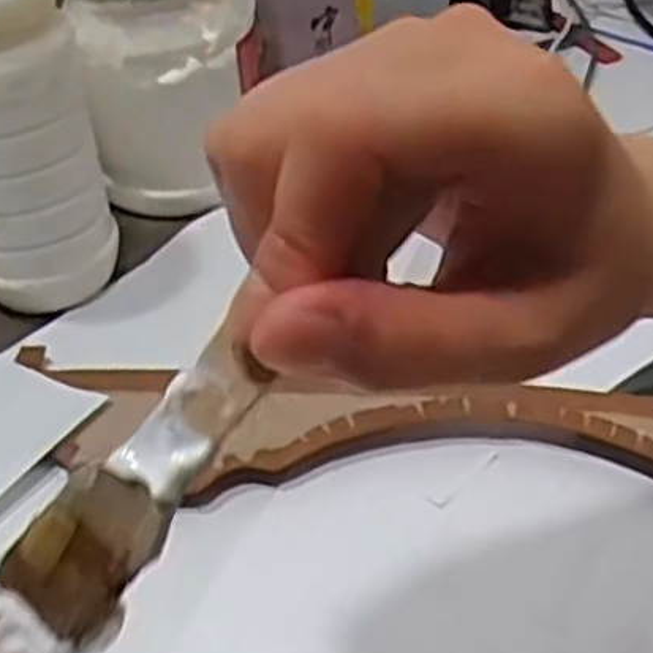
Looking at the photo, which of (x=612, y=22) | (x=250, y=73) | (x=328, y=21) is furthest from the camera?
(x=612, y=22)

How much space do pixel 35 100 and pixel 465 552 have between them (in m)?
0.288

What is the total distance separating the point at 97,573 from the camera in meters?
0.201

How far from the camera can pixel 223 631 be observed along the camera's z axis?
404 millimetres

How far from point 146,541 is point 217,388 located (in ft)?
0.109

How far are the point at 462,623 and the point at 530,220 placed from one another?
0.244 meters

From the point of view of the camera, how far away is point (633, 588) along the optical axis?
407 millimetres

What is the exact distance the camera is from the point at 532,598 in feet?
1.336

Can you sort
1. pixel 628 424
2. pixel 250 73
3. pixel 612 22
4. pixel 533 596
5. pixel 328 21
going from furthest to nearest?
pixel 612 22 > pixel 328 21 > pixel 250 73 > pixel 628 424 > pixel 533 596

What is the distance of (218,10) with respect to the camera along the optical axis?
1.862ft

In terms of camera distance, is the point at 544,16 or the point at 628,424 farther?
the point at 544,16

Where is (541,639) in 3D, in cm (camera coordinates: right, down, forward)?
(8.1, 11.8, 39.2)

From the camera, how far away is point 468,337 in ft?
0.631

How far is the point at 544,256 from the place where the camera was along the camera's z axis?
0.201 meters

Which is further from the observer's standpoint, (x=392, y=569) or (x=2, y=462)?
(x=2, y=462)

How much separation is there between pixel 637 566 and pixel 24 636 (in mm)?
284

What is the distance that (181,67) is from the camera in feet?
1.863

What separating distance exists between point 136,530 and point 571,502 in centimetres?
28.5

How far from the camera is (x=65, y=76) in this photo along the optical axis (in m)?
0.486

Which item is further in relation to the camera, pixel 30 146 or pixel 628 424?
pixel 30 146

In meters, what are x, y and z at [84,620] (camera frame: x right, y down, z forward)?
(-0.047, 0.057, 0.201)

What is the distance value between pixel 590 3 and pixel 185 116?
399 mm

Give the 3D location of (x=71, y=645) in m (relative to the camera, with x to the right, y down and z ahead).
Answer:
(-0.050, 0.062, 0.202)
